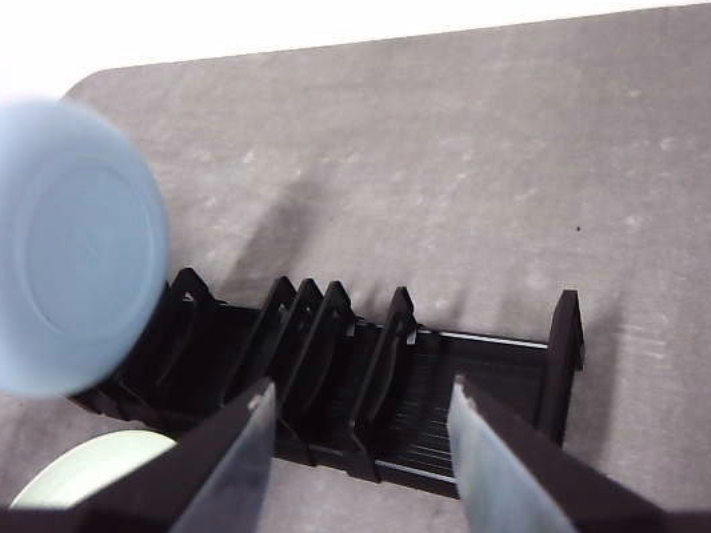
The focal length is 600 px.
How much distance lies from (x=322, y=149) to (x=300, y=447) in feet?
1.129

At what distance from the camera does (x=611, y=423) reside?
1.230 ft

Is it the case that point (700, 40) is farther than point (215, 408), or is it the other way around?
point (700, 40)

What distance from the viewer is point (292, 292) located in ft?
1.456

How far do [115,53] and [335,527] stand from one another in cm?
80.9

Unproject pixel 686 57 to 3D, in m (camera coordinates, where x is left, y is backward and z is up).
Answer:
(-0.298, -0.544, 0.188)

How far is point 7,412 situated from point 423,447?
15.95 inches

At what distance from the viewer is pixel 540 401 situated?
0.320 m

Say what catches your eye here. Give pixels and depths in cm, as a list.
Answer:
- rack (367,375): 36.6 cm

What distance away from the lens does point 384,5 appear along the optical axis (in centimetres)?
71.2

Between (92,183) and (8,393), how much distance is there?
0.317 metres

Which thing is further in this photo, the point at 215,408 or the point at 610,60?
the point at 610,60

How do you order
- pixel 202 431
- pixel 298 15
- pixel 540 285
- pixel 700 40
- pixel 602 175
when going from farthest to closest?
1. pixel 298 15
2. pixel 700 40
3. pixel 602 175
4. pixel 540 285
5. pixel 202 431

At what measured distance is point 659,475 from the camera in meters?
0.348

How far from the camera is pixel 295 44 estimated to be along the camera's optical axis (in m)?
0.802

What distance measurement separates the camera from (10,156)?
335mm

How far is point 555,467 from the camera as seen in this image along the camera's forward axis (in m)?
0.090

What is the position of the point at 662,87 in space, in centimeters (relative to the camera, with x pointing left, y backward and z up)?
(-27.0, -53.2, 15.8)
